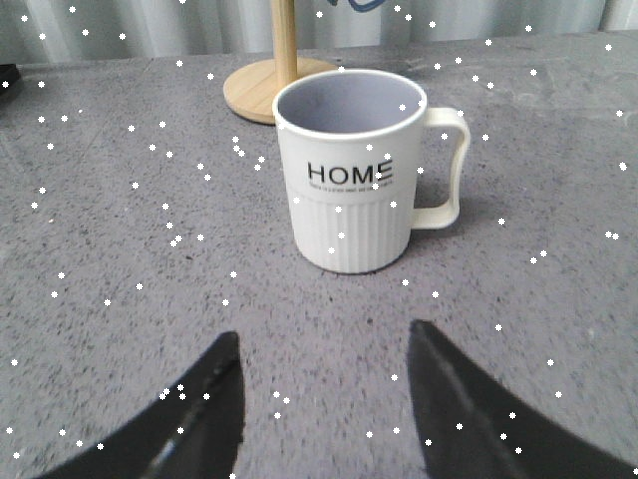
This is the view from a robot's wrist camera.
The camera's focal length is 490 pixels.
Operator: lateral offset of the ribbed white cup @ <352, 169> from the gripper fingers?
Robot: Right 0.014 metres.
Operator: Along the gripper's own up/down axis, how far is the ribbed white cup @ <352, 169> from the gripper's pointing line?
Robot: Up 0.011 metres.
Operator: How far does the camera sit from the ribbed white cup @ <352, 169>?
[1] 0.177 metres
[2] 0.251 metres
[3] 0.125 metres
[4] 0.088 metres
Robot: 2
